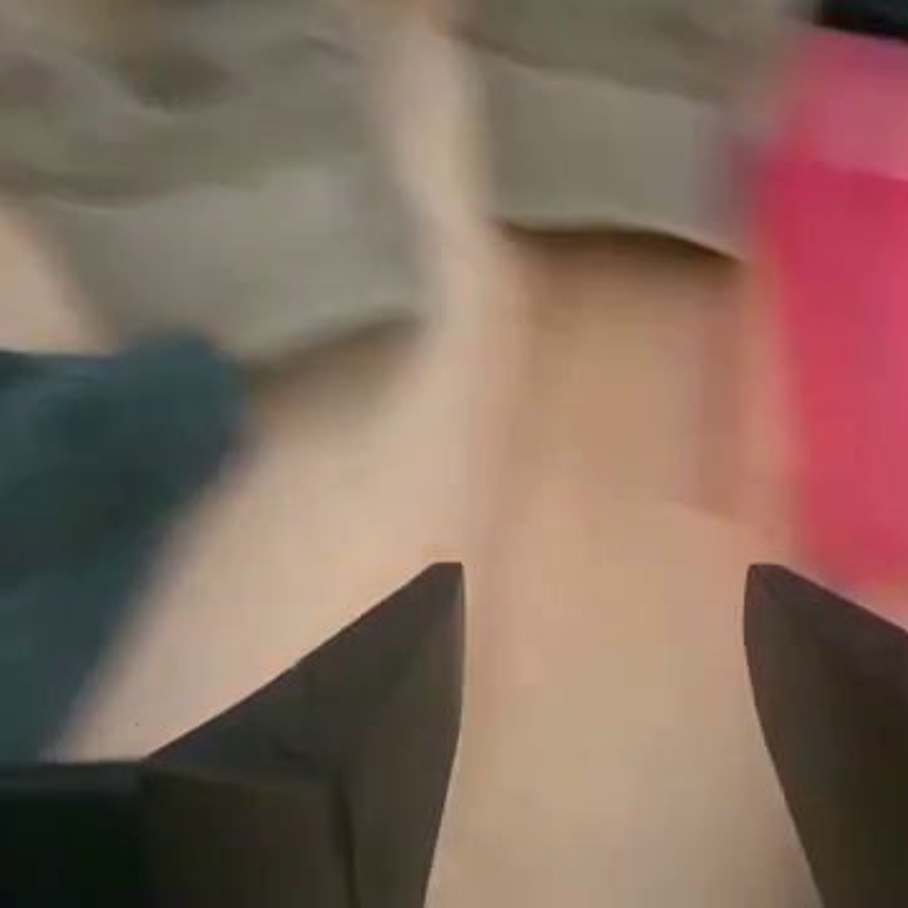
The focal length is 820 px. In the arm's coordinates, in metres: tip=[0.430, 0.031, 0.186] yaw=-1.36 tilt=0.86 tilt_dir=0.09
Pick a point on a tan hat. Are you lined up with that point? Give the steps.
Tan hat: pixel (624, 79)
Spot straight below the gripper: (492, 777)
Error right in the picture: about 0.046 m
Error up in the picture: about 0.296 m
Picture right, in the arm's axes = (cos(yaw), sin(yaw)) = (cos(-1.36), sin(-1.36)) = (0.209, -0.978)
Picture up, in the arm's axes = (-sin(yaw), cos(yaw)) = (0.978, 0.209)
Move = error right * picture right + error up * picture up = 0.046 * (0.209, -0.978) + 0.296 * (0.978, 0.209) = (0.299, 0.017) m
Goal = tip + move = (0.430, 0.031) + (0.299, 0.017) = (0.729, 0.048) m
Length of the move = sqrt(0.299^2 + 0.017^2) = 0.299 m
Lined up (within 0.02 m)? 0.299 >= 0.02, so no
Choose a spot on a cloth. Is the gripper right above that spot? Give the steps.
Cloth: pixel (175, 137)
Spot straight below the gripper: (492, 777)
Error right in the picture: about -0.135 m
Error up in the picture: about 0.219 m
Picture right, in the arm's axes = (cos(yaw), sin(yaw)) = (cos(-1.36), sin(-1.36)) = (0.209, -0.978)
Picture up, in the arm's axes = (-sin(yaw), cos(yaw)) = (0.978, 0.209)
Move = error right * picture right + error up * picture up = -0.135 * (0.209, -0.978) + 0.219 * (0.978, 0.209) = (0.186, 0.178) m
Goal = tip + move = (0.430, 0.031) + (0.186, 0.178) = (0.616, 0.209) m
Length of the move = sqrt(0.186^2 + 0.178^2) = 0.257 m
Lined up (within 0.02 m)? 0.257 >= 0.02, so no
